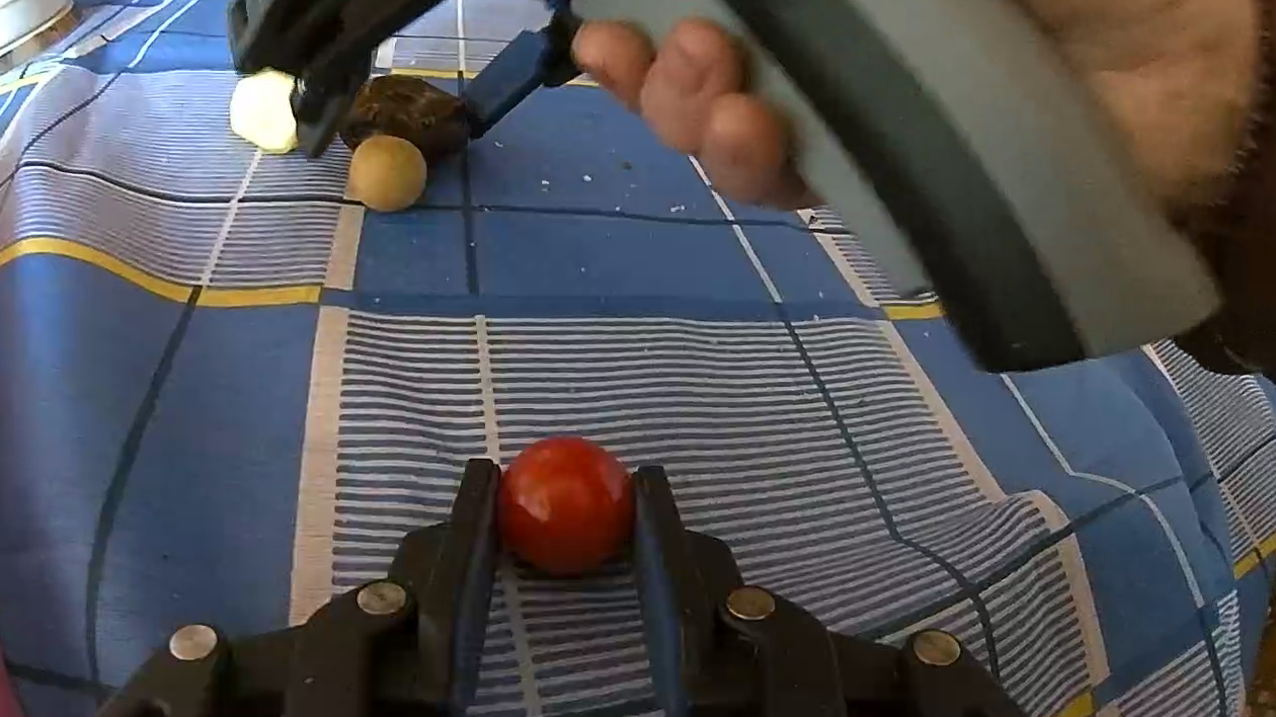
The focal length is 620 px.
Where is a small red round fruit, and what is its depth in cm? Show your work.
Pixel: (566, 502)
Endpoints: (565, 436), (565, 577)
Size in pixels = 577 - 436 = 141 px
Real size ~ 2.6 cm
Distance = focal length * real size / size in pixels = 620 * 2.6 / 141 = 11.4 cm
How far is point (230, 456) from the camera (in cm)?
11.6
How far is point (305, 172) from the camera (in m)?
0.196
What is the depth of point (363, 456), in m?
0.125
